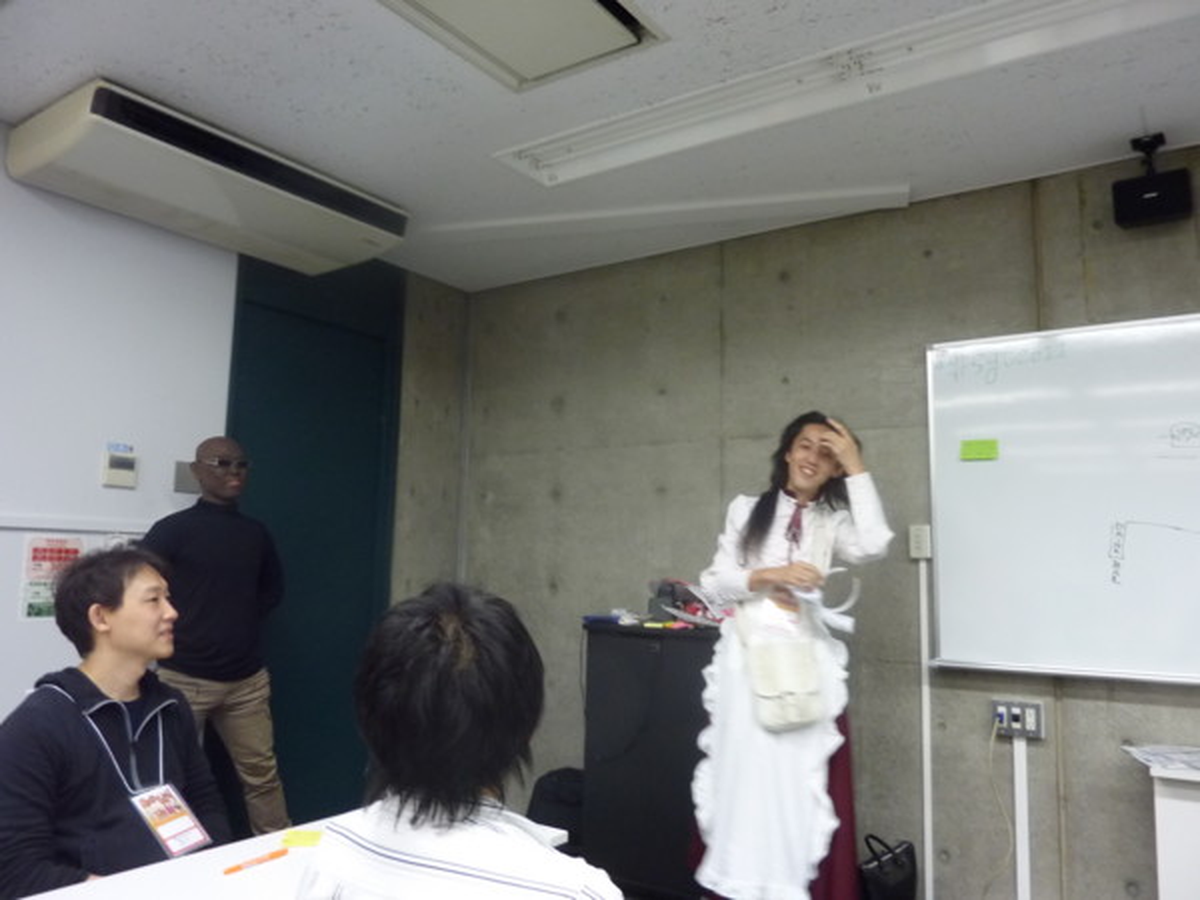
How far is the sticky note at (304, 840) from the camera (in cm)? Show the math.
Edges: (282, 839), (321, 837)
True size ≈ 8.3 cm
Size in pixels = √((321 - 282)² + (839 - 837)²) = 39 px
Focal length ≈ 870 px
Distance from the camera = focal length · true size / size in pixels = 870 · 8.3 / 39 = 185.2 cm
